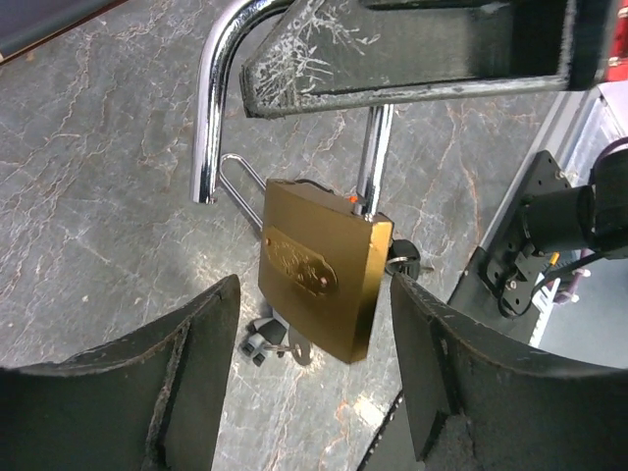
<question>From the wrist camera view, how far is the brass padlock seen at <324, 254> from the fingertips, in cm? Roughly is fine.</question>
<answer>It's 3 centimeters.</answer>
